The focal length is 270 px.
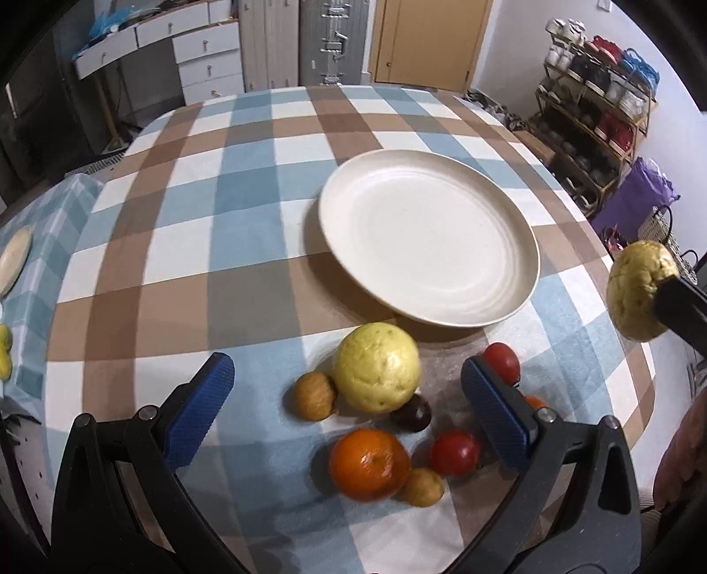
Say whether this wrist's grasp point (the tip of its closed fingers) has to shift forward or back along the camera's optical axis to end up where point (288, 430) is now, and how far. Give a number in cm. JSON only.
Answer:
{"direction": "forward", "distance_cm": 1.8}

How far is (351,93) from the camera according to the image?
0.427m

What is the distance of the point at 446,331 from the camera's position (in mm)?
194

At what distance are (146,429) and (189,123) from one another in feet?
1.553

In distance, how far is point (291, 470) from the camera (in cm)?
13.5

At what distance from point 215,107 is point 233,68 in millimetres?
1100

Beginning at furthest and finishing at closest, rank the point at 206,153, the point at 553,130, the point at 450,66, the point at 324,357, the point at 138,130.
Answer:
the point at 450,66
the point at 138,130
the point at 553,130
the point at 206,153
the point at 324,357

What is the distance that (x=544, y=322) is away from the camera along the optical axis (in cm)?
20.3

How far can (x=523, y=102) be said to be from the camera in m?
1.436

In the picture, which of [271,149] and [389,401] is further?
[271,149]

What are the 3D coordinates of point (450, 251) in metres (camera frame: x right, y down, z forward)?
(0.094, -0.024, 0.232)

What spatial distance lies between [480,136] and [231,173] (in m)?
0.405

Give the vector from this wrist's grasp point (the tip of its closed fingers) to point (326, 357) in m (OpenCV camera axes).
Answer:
(-0.013, 0.019, 0.047)

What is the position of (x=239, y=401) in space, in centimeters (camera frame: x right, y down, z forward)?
(-7.0, 8.1, 15.5)

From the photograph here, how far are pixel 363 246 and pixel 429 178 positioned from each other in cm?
12.9

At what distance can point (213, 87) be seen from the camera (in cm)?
109.2

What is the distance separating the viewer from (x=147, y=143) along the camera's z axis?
1.052 feet

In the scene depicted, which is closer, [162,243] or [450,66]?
[162,243]

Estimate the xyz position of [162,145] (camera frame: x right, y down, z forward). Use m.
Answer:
(-0.285, -0.206, 0.314)

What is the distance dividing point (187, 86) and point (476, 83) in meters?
2.342

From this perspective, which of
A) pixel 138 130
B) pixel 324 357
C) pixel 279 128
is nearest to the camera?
pixel 324 357

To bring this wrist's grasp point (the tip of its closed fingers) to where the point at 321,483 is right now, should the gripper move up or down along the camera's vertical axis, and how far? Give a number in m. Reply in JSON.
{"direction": "down", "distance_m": 0.092}

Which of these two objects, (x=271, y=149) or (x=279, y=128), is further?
(x=279, y=128)

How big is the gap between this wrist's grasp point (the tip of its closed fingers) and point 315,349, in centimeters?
5.5

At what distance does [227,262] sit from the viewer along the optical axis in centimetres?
21.1

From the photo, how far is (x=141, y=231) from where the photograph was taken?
223 mm

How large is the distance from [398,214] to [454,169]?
0.105 metres
